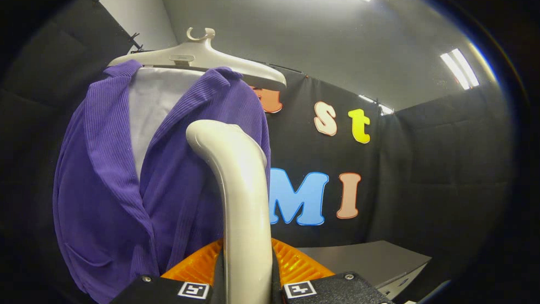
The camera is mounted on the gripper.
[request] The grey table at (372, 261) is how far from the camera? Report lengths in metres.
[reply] 0.397
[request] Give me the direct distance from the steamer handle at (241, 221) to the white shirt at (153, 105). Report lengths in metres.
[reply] 0.235
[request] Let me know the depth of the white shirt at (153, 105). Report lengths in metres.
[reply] 0.221
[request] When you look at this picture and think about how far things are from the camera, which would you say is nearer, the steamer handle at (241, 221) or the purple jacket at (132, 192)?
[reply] steamer handle
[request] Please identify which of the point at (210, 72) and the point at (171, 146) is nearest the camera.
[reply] point at (171, 146)
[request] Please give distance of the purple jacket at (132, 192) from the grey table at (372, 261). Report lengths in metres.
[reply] 0.653
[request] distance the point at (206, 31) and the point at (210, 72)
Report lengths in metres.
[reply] 0.166
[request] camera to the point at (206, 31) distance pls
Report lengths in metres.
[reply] 0.277
